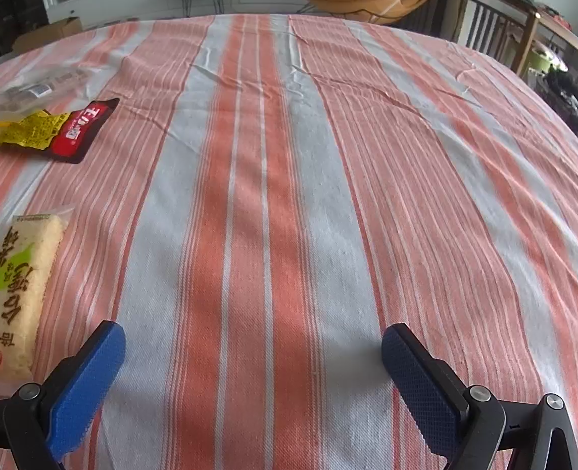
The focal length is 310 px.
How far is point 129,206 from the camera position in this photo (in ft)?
0.474

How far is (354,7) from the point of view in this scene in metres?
1.261

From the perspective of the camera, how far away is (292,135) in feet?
0.619

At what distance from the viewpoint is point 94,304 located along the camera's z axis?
0.111 metres

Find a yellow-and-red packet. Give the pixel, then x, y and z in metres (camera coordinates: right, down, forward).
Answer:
(62, 133), at (-0.154, -0.072, 0.165)

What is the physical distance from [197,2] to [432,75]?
2.485 meters

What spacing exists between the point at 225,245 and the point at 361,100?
0.548ft

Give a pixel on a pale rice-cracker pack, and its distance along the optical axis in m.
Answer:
(19, 292), 0.093 m

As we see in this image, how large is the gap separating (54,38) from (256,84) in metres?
2.728

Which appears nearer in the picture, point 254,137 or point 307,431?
point 307,431

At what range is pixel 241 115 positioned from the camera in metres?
0.199

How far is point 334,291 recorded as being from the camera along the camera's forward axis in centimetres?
12.7

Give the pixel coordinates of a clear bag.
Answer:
(42, 85)

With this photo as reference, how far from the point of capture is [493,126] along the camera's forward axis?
0.780 ft

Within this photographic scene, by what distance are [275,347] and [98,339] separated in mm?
63

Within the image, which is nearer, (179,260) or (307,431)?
(307,431)

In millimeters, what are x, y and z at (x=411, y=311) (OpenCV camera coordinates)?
(53, 32, 123)

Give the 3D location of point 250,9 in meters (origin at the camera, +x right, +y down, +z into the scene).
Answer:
(-0.251, -1.811, 2.022)

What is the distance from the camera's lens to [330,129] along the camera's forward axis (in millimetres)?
196

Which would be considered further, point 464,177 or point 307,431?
point 464,177
